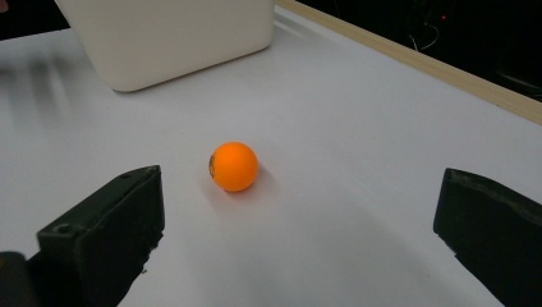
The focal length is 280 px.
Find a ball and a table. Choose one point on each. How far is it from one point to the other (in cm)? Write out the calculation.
Ball: at (233, 168), depth ≈ 21.1 cm
Table: at (358, 159), depth ≈ 25.8 cm
Gap across the image ≈ 11.0 cm
Depth gap = 25.8 - 21.1 = 4.7 cm
Straight-line distance = sqrt(gap across the image^2 + depth gap^2) = sqrt(11.0^2 + 4.7^2) = 12.0 cm
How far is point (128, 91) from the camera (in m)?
0.341
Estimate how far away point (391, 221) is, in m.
0.212
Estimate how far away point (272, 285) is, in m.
0.181
